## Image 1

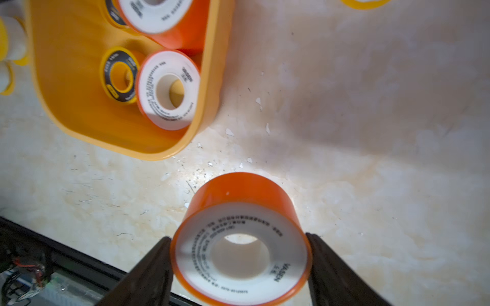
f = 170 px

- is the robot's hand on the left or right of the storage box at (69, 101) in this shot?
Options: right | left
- right
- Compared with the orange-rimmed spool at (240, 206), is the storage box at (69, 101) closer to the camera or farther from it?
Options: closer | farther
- farther
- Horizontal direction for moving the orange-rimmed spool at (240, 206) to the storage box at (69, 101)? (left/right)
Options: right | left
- left
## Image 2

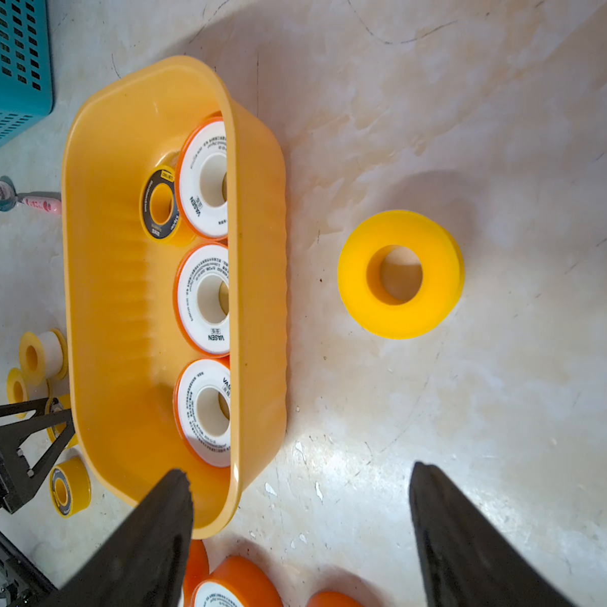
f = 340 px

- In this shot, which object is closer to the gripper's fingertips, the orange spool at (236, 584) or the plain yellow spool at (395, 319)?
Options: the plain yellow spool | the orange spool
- the plain yellow spool
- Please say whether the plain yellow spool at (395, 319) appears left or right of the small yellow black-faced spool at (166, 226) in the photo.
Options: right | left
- right
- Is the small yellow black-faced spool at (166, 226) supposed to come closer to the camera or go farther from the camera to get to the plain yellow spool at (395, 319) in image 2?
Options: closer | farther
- closer
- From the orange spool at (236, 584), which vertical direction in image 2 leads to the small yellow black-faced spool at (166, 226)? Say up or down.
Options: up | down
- up
